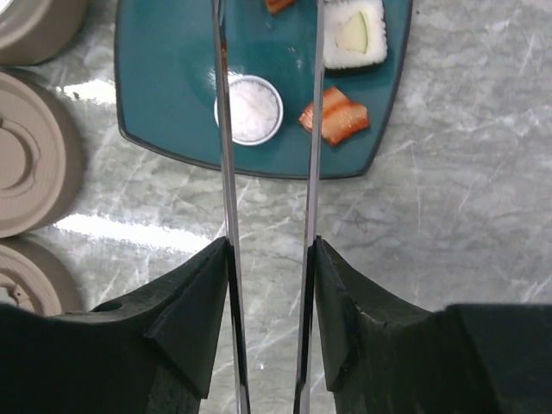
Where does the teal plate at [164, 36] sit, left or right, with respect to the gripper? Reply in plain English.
Measured against the claw, the teal plate at [164, 36] lies left.

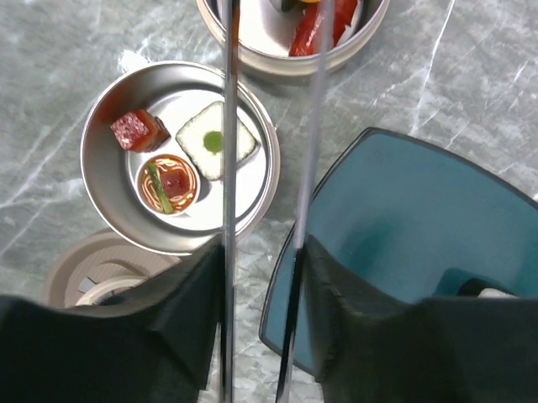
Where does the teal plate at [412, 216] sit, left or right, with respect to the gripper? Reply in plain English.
Measured against the claw, the teal plate at [412, 216] lies right.

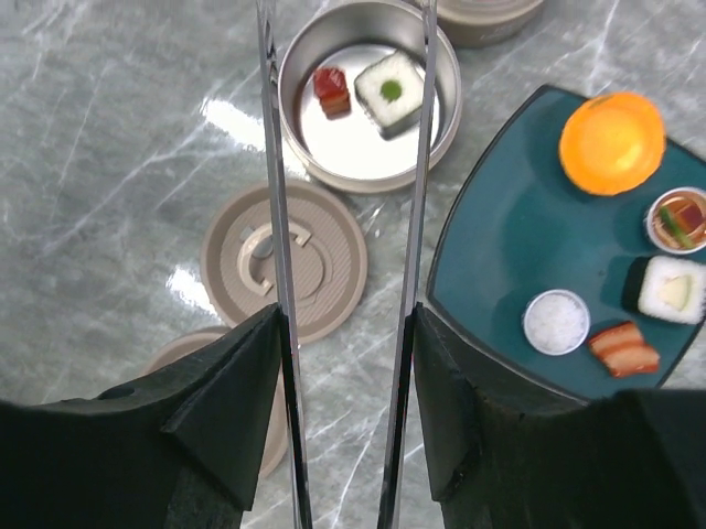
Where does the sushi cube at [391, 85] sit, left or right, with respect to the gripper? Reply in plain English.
Measured against the claw, the sushi cube at [391, 85] lies right.

